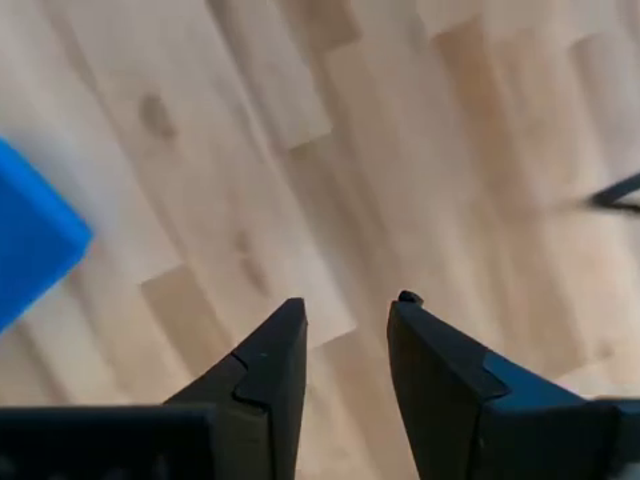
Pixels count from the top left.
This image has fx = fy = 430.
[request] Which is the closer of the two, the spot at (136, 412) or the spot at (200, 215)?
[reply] the spot at (136, 412)
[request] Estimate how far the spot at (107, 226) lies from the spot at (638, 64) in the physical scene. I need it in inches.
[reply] 16.0in
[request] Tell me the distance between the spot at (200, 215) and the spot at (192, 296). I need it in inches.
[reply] 2.4in
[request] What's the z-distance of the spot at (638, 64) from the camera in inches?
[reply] 12.7in
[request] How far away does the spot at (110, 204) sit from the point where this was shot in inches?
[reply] 11.9in
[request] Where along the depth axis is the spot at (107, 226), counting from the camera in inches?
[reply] 12.0in
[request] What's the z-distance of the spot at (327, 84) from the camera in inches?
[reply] 11.9in
